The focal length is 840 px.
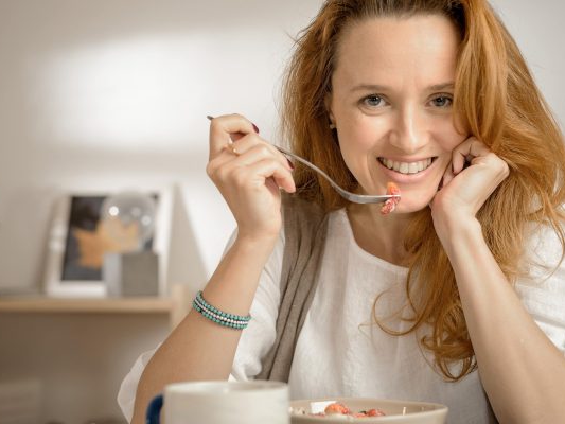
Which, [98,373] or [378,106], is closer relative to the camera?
[378,106]

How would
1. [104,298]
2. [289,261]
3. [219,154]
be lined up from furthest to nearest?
1. [104,298]
2. [289,261]
3. [219,154]

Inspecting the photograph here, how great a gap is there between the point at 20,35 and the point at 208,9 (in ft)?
2.10

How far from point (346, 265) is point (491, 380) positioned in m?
0.39

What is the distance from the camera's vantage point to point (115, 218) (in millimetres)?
2459

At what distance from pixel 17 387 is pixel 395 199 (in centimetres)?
169

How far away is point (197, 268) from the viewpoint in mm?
2570

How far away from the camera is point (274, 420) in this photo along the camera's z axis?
0.64m

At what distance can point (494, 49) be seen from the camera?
124 centimetres

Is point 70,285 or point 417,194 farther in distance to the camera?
point 70,285

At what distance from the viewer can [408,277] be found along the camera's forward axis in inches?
52.3

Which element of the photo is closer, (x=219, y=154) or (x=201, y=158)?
(x=219, y=154)

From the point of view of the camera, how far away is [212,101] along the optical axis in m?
2.60

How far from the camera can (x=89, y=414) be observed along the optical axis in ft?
8.58

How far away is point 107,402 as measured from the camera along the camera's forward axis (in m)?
2.61

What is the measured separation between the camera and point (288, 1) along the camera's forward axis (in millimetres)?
2582

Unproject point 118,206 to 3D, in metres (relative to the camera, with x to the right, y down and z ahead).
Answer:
(-0.48, -0.02, 2.46)

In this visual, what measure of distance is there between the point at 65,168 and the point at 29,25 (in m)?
0.49

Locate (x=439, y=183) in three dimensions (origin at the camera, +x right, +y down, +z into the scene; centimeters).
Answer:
(24, -4, 131)

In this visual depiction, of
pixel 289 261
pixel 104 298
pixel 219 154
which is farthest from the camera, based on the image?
pixel 104 298

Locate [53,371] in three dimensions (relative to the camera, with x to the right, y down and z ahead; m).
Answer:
(-0.72, 0.50, 2.66)

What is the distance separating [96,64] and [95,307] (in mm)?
847

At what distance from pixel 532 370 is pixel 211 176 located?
1.61 ft
